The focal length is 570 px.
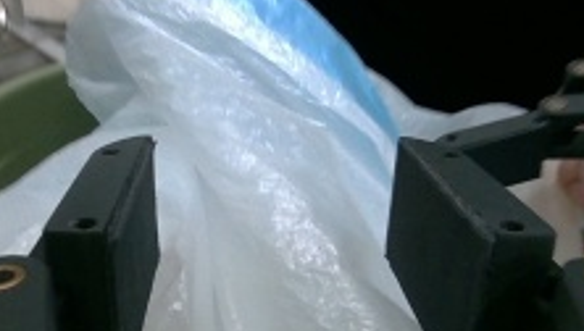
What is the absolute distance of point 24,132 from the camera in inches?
10.15

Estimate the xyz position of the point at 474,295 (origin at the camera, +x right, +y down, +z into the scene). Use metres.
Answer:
(0.026, 0.018, 0.082)

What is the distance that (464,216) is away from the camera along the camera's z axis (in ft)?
0.278

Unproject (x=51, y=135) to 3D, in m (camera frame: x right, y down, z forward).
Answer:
(-0.118, -0.015, 0.272)

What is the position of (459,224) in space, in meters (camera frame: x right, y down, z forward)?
(0.024, 0.009, 0.086)

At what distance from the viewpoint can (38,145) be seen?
266 millimetres

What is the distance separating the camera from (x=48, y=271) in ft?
0.236

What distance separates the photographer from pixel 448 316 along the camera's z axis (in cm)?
8.9

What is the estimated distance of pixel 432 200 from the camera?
95 mm

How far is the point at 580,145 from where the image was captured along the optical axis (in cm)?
18.7

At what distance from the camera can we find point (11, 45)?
6.414 ft

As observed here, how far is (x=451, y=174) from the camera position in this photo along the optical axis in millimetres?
97
